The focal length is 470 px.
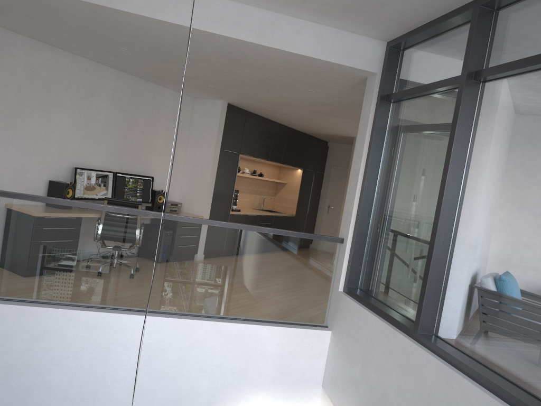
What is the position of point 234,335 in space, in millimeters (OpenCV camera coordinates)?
(-327, 1213, 4293)

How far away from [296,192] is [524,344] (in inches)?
326

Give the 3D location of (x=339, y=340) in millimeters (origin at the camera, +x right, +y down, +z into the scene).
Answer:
(639, 1271, 4343)

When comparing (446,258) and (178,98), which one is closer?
(446,258)

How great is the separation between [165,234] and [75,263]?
2.56 ft

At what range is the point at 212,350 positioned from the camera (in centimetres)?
425

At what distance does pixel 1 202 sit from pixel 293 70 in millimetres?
2964

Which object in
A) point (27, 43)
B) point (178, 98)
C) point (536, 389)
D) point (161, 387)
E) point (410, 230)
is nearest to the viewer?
point (536, 389)

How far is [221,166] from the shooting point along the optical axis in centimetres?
800

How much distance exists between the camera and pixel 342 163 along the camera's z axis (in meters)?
11.5

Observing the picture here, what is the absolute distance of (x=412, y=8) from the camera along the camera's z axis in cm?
355

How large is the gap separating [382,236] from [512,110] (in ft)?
5.40

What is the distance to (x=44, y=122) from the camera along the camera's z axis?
576 cm

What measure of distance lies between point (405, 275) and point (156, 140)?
4.92 meters

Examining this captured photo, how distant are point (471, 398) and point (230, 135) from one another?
20.2 feet

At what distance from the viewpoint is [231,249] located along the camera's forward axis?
432 centimetres

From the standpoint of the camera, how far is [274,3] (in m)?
3.92

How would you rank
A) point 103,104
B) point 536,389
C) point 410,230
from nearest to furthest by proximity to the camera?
point 536,389 < point 410,230 < point 103,104

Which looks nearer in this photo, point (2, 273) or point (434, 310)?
point (434, 310)

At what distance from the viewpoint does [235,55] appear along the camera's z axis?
183 inches

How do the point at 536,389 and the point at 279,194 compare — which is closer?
the point at 536,389

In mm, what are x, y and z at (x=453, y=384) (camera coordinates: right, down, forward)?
(1093, 1081, 2798)

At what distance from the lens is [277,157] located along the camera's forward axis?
958 cm
